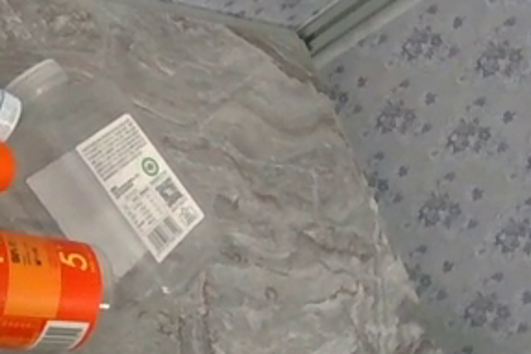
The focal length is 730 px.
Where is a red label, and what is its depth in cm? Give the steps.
Position in the image: (30, 291)
Edges: (17, 347), (33, 235)
Size in pixels = sqrt((33 - 17)**2 + (347 - 235)**2) = 113 px
True size ~ 5.5 cm
Distance = focal length * true size / size in pixels = 730 * 5.5 / 113 = 35.5 cm
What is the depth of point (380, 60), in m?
0.844
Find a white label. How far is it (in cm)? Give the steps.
Position in the image: (121, 156)
Edges: (102, 130), (182, 240)
Size in pixels = sqrt((182 - 102)**2 + (240 - 130)**2) = 136 px
True size ~ 8.4 cm
Distance = focal length * true size / size in pixels = 730 * 8.4 / 136 = 45.1 cm
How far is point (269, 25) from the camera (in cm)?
80.6
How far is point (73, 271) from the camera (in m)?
0.367
